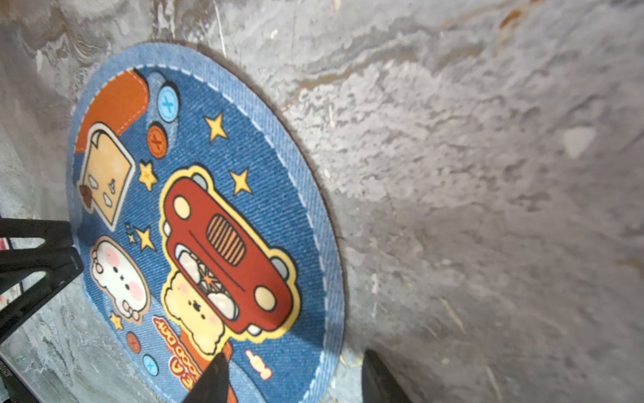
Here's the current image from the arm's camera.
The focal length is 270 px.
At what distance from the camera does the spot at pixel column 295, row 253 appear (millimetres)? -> 98 millimetres
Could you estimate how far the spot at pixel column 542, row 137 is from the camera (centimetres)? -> 6.7 centimetres
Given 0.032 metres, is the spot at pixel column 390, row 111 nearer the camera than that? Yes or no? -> no
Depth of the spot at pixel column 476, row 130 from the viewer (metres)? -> 0.072 metres
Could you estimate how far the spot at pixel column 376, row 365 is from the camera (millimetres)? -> 85 millimetres
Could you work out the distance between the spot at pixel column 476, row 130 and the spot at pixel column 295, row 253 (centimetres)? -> 6.5 centimetres
